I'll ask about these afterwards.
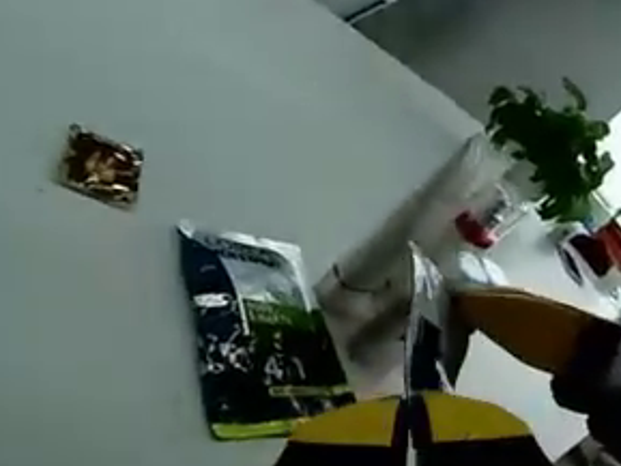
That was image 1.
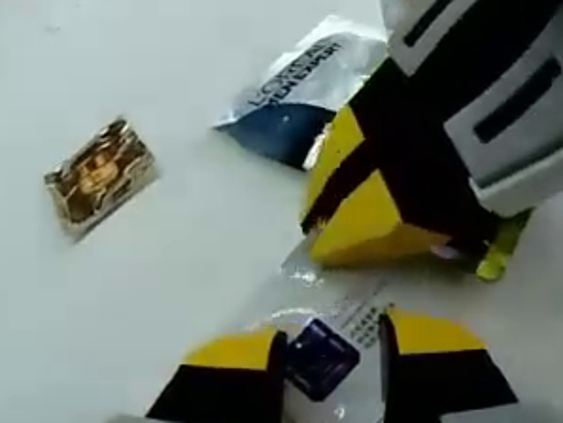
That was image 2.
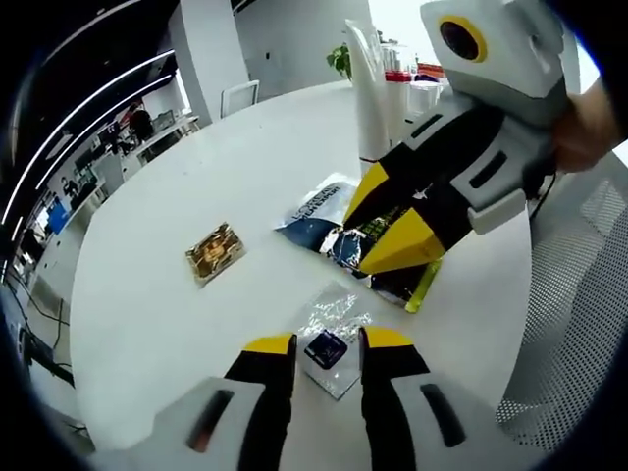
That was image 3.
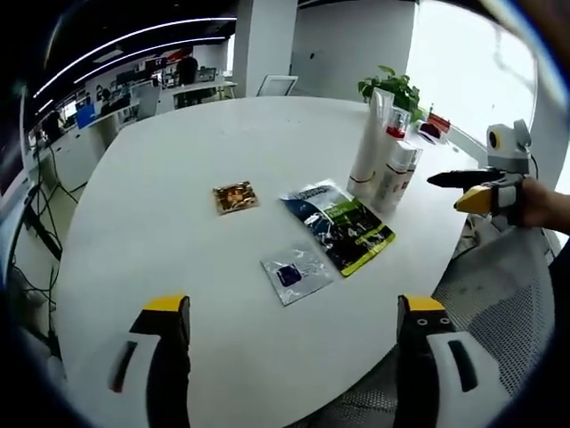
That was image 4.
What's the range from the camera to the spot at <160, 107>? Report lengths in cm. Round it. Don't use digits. one hundred forty-eight centimetres
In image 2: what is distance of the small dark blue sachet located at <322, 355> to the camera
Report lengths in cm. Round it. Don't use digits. thirteen centimetres
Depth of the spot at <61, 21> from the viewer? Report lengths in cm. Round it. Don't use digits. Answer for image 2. thirty-nine centimetres
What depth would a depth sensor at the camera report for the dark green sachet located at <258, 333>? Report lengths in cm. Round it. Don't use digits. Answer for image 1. thirty-one centimetres
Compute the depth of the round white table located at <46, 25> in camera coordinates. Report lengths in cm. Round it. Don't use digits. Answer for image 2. forty centimetres
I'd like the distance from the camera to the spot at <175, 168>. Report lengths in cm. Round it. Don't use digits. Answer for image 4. thirty-four centimetres
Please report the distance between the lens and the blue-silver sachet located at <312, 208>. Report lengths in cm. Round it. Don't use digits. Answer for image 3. twenty-two centimetres
